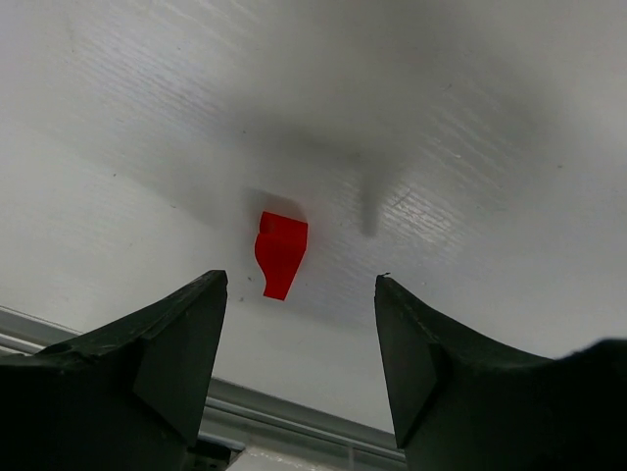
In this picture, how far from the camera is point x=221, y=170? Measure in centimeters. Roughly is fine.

14cm.

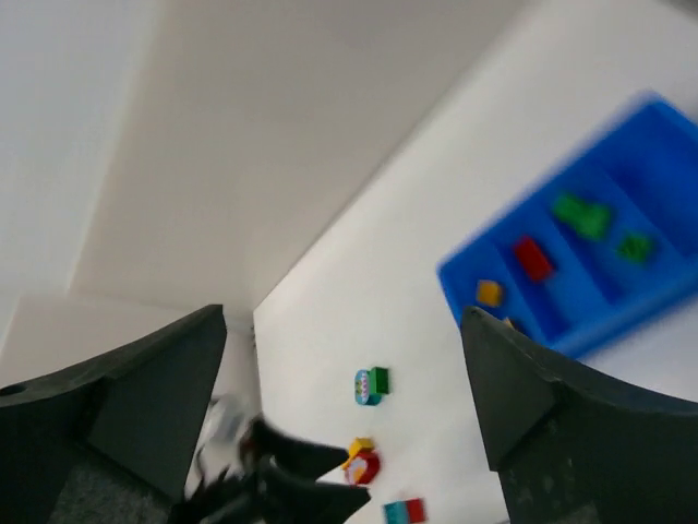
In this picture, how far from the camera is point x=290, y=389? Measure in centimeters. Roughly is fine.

100cm.

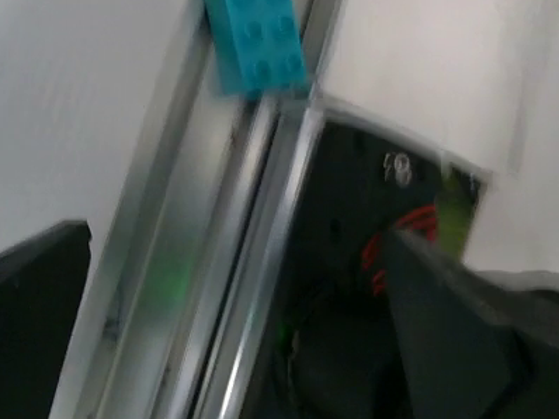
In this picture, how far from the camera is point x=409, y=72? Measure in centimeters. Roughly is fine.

25cm.

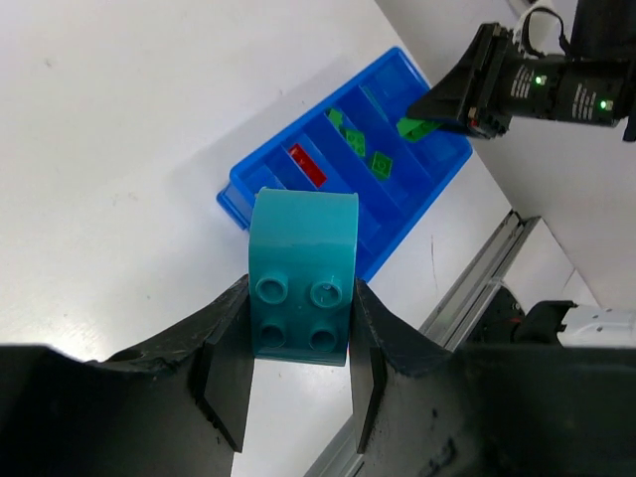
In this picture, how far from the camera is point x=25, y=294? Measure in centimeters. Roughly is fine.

38cm.

